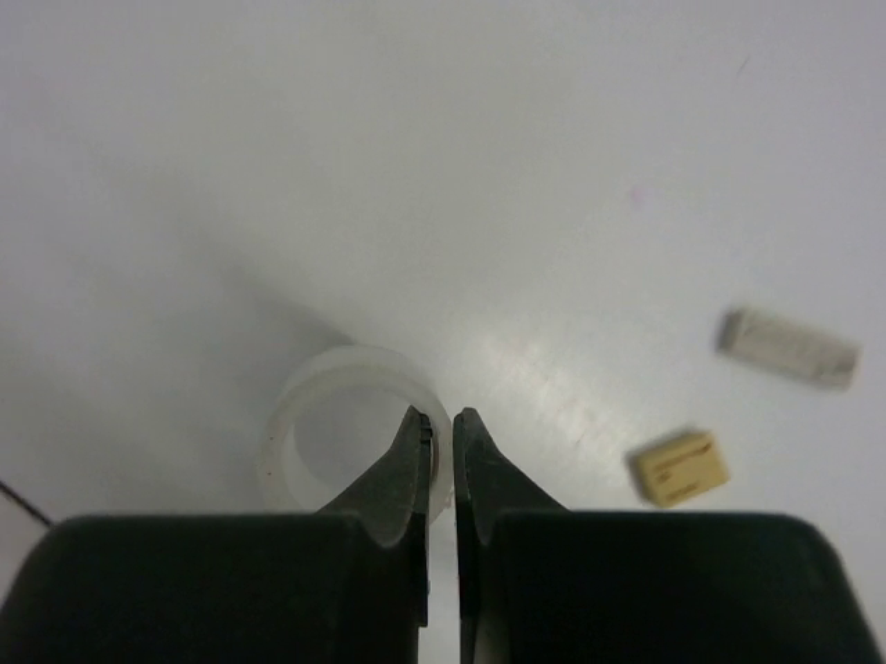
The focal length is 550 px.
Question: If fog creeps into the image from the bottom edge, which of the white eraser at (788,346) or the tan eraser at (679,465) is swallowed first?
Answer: the tan eraser

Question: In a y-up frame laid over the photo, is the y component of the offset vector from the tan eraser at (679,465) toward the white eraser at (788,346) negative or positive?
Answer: positive

